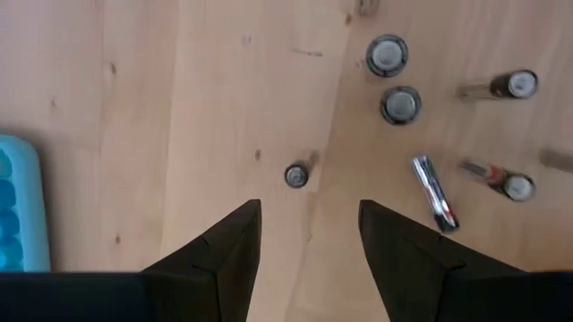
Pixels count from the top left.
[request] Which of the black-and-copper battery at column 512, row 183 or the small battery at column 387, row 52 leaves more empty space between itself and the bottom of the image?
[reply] the small battery
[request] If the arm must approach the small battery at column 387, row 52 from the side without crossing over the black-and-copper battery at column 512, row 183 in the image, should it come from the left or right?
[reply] left
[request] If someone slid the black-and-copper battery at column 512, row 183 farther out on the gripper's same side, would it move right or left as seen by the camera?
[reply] right
